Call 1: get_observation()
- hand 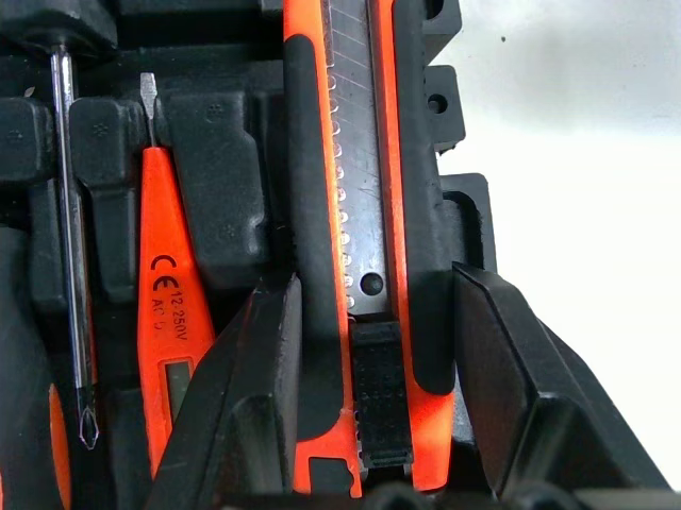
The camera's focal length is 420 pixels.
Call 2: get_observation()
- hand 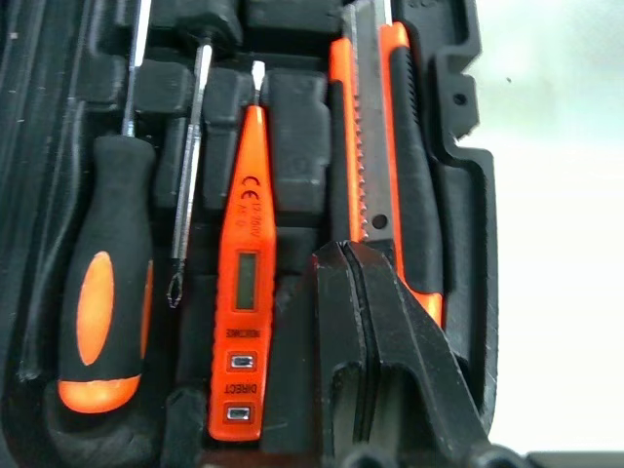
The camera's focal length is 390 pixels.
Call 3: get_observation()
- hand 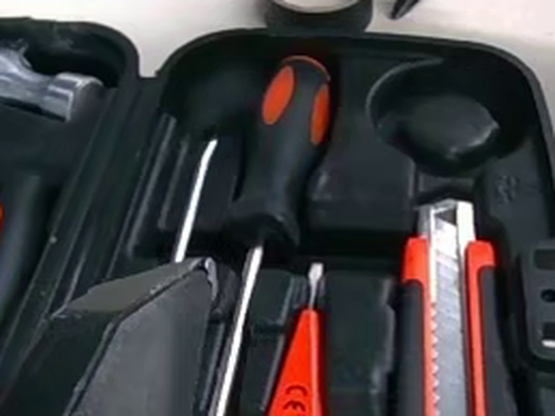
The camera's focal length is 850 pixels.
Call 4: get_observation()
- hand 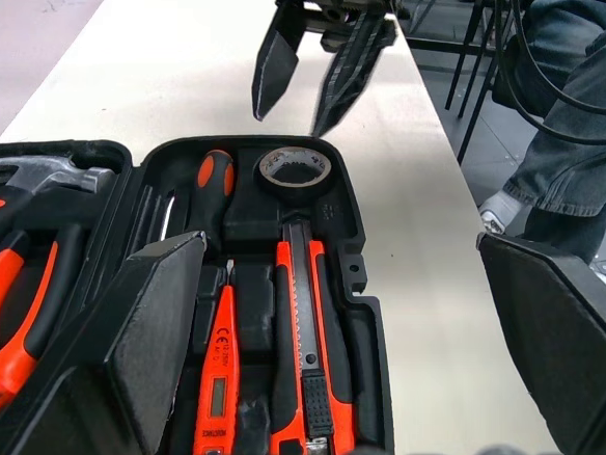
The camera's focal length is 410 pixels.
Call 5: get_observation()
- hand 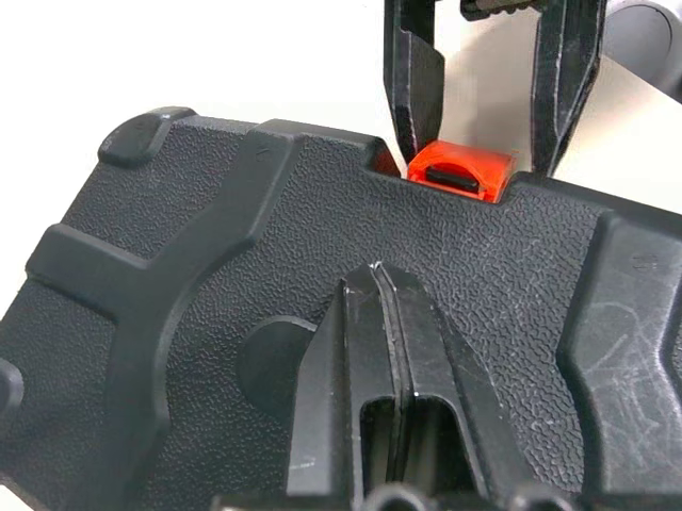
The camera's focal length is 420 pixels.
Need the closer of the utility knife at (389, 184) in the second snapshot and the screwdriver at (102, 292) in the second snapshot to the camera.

The screwdriver.

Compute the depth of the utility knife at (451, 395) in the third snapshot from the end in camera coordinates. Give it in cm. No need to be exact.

About 23 centimeters from the camera.

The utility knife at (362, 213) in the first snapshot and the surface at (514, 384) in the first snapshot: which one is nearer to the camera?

It's the surface at (514, 384) in the first snapshot.

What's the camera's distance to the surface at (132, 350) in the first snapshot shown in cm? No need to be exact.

I'd estimate 10 centimeters.

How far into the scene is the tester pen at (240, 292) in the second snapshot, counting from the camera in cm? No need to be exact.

Approximately 12 centimeters.

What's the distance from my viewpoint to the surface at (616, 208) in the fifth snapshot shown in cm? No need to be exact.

It's about 11 centimeters away.

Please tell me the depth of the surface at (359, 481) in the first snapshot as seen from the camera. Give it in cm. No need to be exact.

Approximately 10 centimeters.

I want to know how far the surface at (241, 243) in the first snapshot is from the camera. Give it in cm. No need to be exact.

Roughly 10 centimeters.

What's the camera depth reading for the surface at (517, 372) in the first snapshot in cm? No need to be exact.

It's 6 centimeters away.

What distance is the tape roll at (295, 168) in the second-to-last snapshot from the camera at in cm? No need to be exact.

Estimated at 29 centimeters.

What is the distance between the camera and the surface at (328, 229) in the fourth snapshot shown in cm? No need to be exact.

25 centimeters from the camera.

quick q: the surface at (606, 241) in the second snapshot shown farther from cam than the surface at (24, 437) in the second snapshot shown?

yes

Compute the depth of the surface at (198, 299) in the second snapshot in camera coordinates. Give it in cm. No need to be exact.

It's roughly 12 centimeters from the lens.

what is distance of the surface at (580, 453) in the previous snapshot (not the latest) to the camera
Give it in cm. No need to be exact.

It's roughly 7 centimeters from the lens.

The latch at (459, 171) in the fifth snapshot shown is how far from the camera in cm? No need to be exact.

13 centimeters, roughly.

